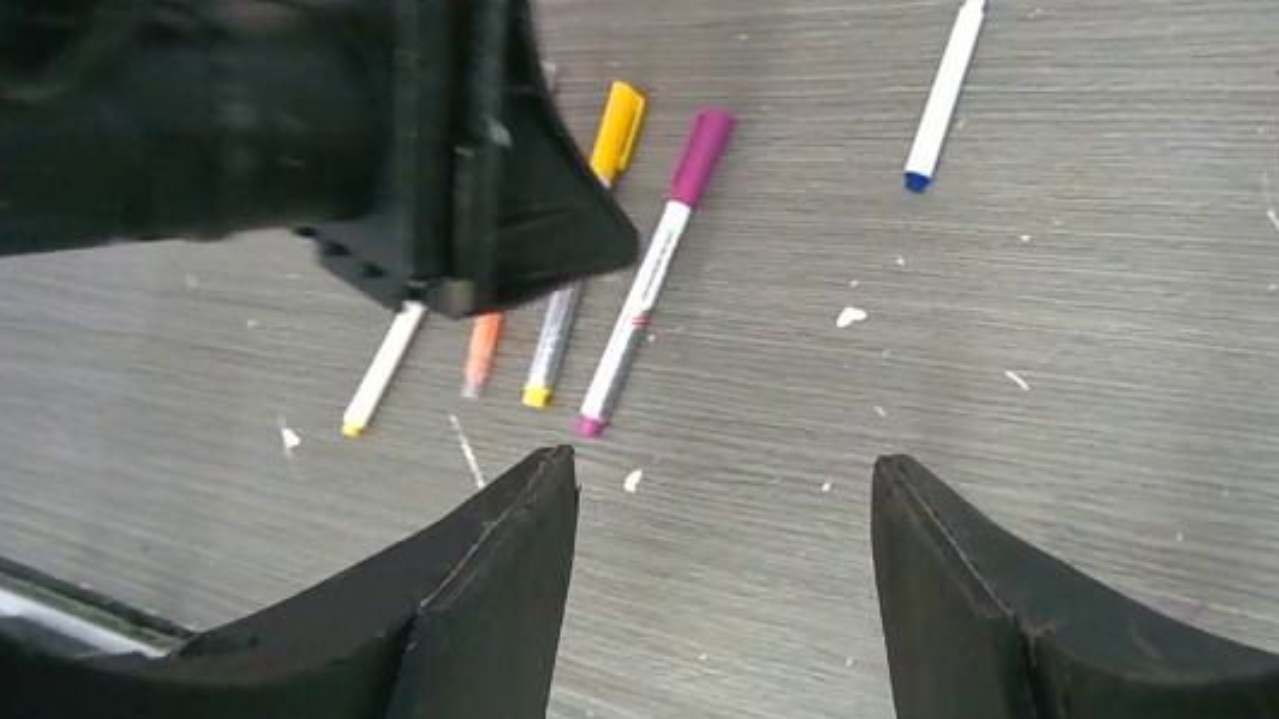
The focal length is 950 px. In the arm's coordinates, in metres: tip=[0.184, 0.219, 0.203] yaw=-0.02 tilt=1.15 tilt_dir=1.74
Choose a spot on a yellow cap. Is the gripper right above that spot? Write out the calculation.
Yellow cap: at (628, 107)
Spot straight below the gripper: (956, 534)
Gap right in the image ≈ -0.124 m
Gap up in the image ≈ 0.181 m
Image right, in the arm's axes = (cos(yaw), sin(yaw)) = (cos(-0.02), sin(-0.02)) = (1.000, -0.020)
Image up, in the arm's axes = (-sin(yaw), cos(yaw)) = (0.020, 1.000)
Move = gap right × image right + gap up × image up = -0.124 × (1.000, -0.020) + 0.181 × (0.020, 1.000) = (-0.120, 0.183) m
New position = tip + move = (0.184, 0.219) + (-0.120, 0.183) = (0.064, 0.402) m
Length of the move = √((-0.120)² + 0.183²) = 0.219 m
Lined up (within 0.02 m)? 0.219 ≥ 0.02, so no
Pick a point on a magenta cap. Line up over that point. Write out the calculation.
Magenta cap: at (712, 126)
Spot straight below the gripper: (956, 534)
Gap right in the image ≈ -0.084 m
Gap up in the image ≈ 0.163 m
Image right, in the arm's axes = (cos(yaw), sin(yaw)) = (cos(-0.02), sin(-0.02)) = (1.000, -0.020)
Image up, in the arm's axes = (-sin(yaw), cos(yaw)) = (0.020, 1.000)
Move = gap right × image right + gap up × image up = -0.084 × (1.000, -0.020) + 0.163 × (0.020, 1.000) = (-0.081, 0.165) m
New position = tip + move = (0.184, 0.219) + (-0.081, 0.165) = (0.103, 0.384) m
Length of the move = √((-0.081)² + 0.165²) = 0.184 m
Already lined up (within 0.02 m)? 0.184 ≥ 0.02, so no
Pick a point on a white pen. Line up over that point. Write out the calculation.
White pen: at (970, 22)
Spot straight below the gripper: (956, 534)
Gap right in the image ≈ 0.018 m
Gap up in the image ≈ 0.185 m
Image right, in the arm's axes = (cos(yaw), sin(yaw)) = (cos(-0.02), sin(-0.02)) = (1.000, -0.020)
Image up, in the arm's axes = (-sin(yaw), cos(yaw)) = (0.020, 1.000)
Move = gap right × image right + gap up × image up = 0.018 × (1.000, -0.020) + 0.185 × (0.020, 1.000) = (0.022, 0.185) m
New position = tip + move = (0.184, 0.219) + (0.022, 0.185) = (0.206, 0.404) m
Length of the move = √(0.022² + 0.185²) = 0.186 m
Already lined up (within 0.02 m)? 0.186 ≥ 0.02, so no
